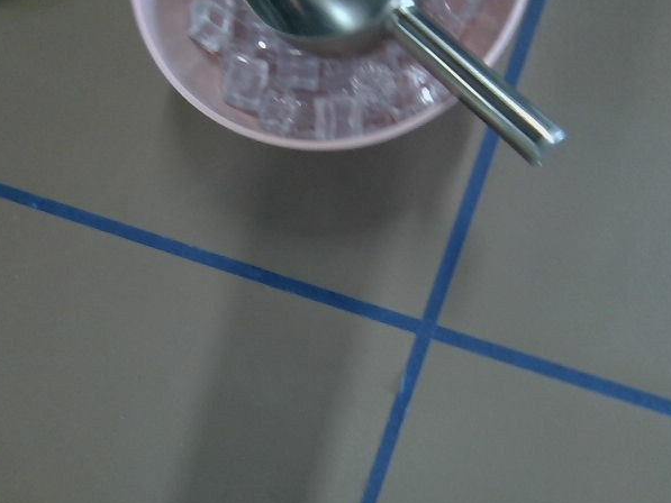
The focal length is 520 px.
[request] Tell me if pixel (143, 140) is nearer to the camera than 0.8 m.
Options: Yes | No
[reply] Yes
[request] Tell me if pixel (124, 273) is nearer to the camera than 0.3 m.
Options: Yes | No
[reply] No
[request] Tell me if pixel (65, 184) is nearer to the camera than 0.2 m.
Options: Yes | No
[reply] No
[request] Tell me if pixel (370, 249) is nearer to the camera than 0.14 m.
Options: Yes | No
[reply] No
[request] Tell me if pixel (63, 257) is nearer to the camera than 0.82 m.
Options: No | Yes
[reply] Yes
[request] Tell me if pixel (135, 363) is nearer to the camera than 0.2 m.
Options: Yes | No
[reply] No
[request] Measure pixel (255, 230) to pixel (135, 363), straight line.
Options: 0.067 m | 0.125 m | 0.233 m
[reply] 0.125 m
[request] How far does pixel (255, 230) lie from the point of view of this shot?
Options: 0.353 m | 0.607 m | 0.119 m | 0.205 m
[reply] 0.353 m
